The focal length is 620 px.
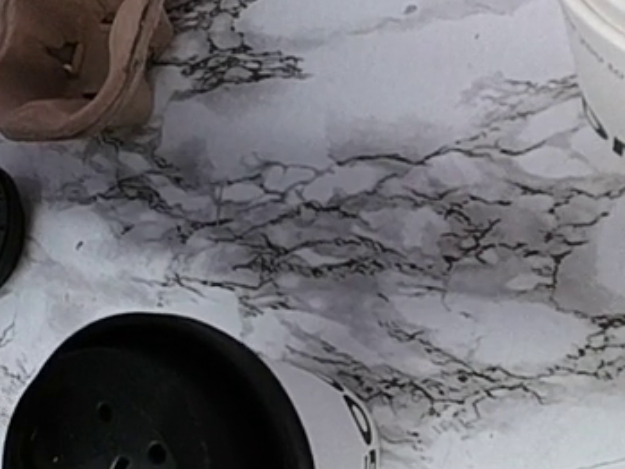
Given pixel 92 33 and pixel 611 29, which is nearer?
pixel 611 29

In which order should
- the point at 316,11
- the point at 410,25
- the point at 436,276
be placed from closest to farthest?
the point at 436,276 → the point at 410,25 → the point at 316,11

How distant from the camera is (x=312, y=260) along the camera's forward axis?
25.3 centimetres

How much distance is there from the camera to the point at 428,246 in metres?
0.236

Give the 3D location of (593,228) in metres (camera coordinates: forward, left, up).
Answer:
(0.213, -0.104, 0.002)

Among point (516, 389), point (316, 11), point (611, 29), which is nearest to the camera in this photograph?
point (611, 29)

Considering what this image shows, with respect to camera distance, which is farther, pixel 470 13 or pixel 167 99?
pixel 167 99

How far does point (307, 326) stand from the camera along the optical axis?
0.814ft

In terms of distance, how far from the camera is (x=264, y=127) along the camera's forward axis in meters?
0.276

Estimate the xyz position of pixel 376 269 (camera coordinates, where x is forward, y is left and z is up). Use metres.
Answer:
(0.242, -0.025, -0.014)

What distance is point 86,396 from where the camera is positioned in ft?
0.436

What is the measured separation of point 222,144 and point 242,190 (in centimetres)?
2.6

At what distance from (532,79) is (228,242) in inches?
5.78

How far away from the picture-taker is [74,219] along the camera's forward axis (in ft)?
1.014

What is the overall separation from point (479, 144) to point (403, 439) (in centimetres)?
11.7

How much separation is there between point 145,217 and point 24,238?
0.284ft

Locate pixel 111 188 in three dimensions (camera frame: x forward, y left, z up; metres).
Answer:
(0.303, 0.102, 0.023)

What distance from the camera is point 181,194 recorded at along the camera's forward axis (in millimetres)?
286

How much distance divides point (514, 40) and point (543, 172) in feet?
0.191

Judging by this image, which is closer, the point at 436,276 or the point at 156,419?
the point at 156,419

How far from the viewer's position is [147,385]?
126mm

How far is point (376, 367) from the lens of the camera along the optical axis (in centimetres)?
23.3

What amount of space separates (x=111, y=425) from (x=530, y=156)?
0.178 metres
